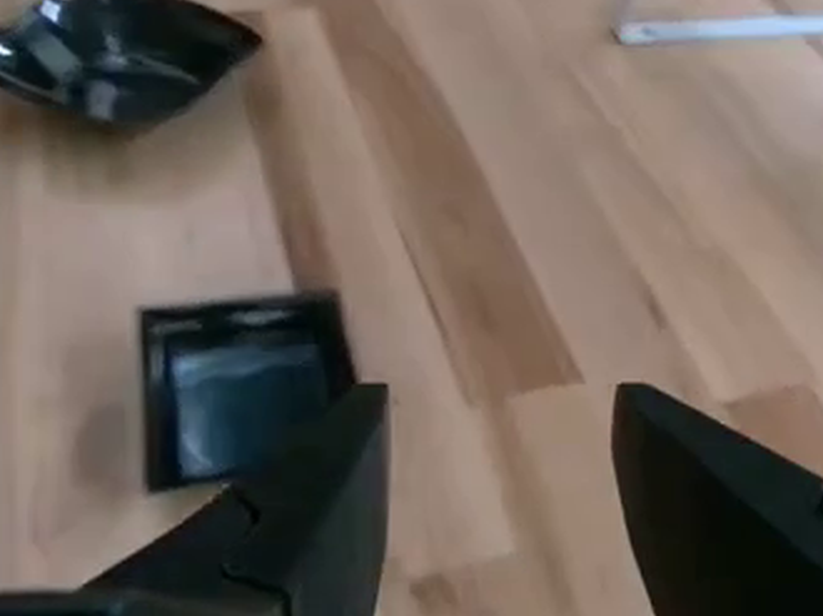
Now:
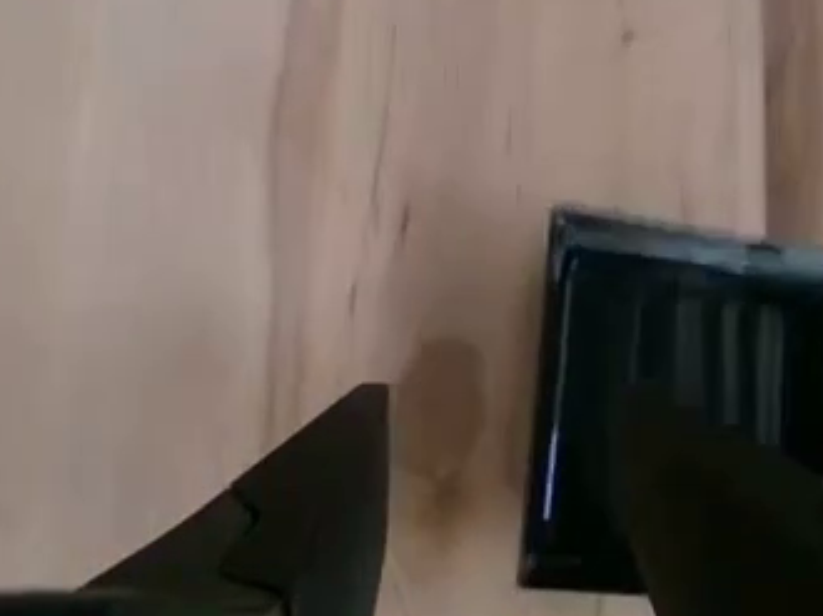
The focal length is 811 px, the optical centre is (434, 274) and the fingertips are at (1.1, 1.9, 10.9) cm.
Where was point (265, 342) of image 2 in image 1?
out of view
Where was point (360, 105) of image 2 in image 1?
[32, 311]
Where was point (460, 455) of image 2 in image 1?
[121, 463]
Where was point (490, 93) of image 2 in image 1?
[109, 285]
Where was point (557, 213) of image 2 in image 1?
[144, 312]
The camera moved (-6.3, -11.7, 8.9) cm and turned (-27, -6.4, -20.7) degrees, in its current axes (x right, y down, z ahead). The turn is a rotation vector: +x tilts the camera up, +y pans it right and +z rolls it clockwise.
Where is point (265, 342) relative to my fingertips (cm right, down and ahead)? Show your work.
In image 1: out of view, so can't triangulate
Estimated depth ≈ 14.0 cm
Right of the camera = (x - centre x) · depth / focal length = (265 - 434) · 14.0 / 811 = -2.9 cm
Down from the camera = (y - centre y) · depth / focal length = (342 - 274) · 14.0 / 811 = 1.2 cm
Offset = (right, down, depth) - fingertips = (-2.9, 1.2, 14.0) - (1.1, 1.9, 10.9) = (-4.0, -0.7, 3.1) cm
Between the fingers? no
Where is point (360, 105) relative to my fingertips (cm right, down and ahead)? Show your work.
In image 1: (32, 311)
Lens distortion: small
With the camera's turn undone = (32, 311) rotated by (27, 6.4, 20.7) degrees = (180, -226)
Disparity in y = -226 - 105 = -331 px
Pixels from centre = -226 - 274 = -500 px
Depth = (focal length · move down - pixels from centre · move ahead) / disparity = (811 · (-11.7) - (-500) · 8.9) / (-331) = (-9488.7 - (-4450)) / (-331) = -5038.7 / (-331) = 15.2 cm
Right of the camera = (x - centre x) · depth / focal length = (360 - 434) · 15.2 / 811 = -1.4 cm
Down from the camera = (y - centre y) · depth / focal length = (105 - 274) · 15.2 / 811 = -3.2 cm
Offset = (right, down, depth) - fingertips = (-1.4, -3.2, 15.2) - (1.1, 1.9, 10.9) = (-2.5, -5.1, 4.3) cm
Between the fingers? no
